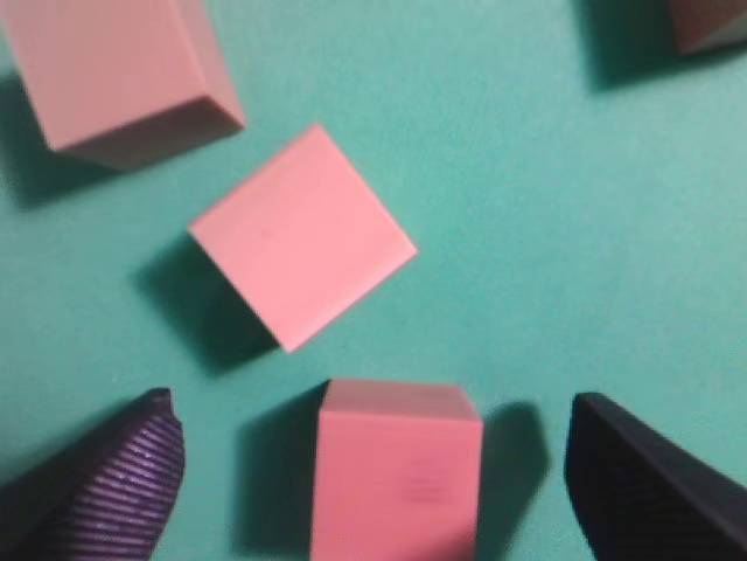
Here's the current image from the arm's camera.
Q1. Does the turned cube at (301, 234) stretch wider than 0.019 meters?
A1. yes

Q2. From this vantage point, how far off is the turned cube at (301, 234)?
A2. roughly 0.103 meters

